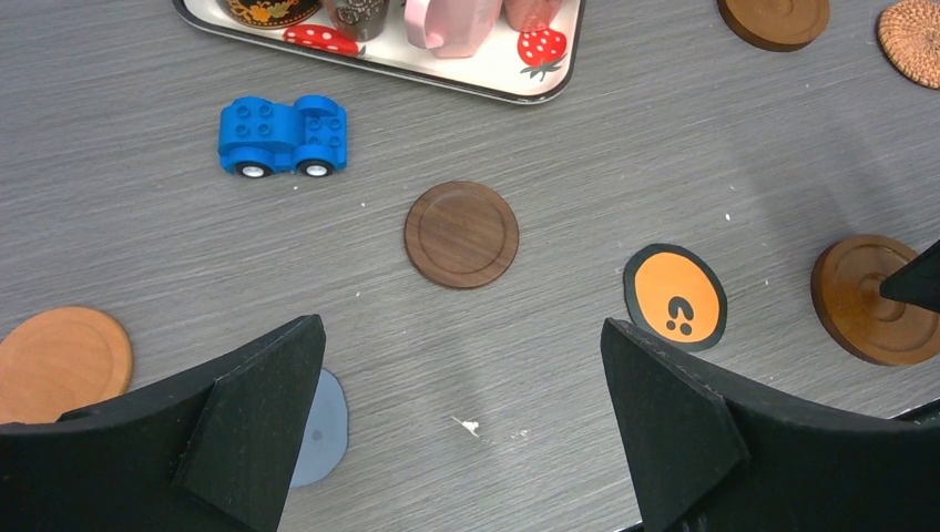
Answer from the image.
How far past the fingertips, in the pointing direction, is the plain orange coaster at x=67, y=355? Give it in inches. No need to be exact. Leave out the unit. 3
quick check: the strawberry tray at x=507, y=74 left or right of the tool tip right
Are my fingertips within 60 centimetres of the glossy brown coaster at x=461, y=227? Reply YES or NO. YES
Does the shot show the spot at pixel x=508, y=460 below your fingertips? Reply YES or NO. YES
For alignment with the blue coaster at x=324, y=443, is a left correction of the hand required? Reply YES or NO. YES
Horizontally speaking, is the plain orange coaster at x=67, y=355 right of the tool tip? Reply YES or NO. NO
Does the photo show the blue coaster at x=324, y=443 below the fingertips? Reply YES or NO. YES
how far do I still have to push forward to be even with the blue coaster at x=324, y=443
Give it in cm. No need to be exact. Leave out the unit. 4
